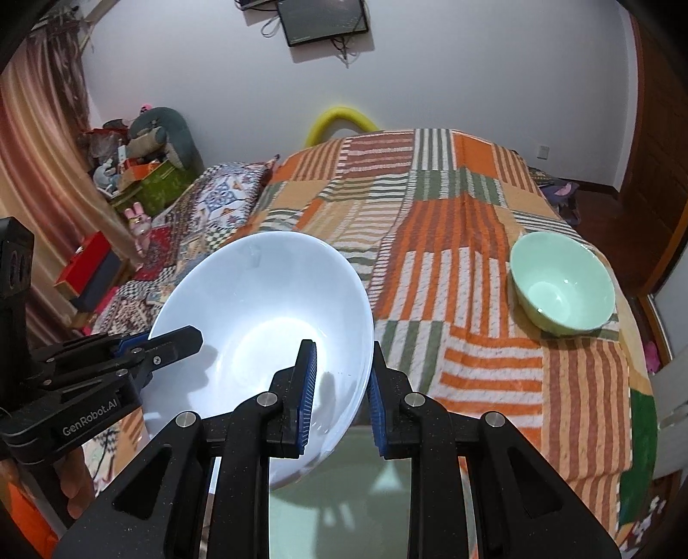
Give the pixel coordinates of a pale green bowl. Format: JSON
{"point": [560, 286]}
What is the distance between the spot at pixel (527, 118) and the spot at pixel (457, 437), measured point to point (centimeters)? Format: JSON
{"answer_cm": 175.6}
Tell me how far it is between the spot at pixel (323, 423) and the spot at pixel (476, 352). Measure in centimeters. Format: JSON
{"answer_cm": 18.9}
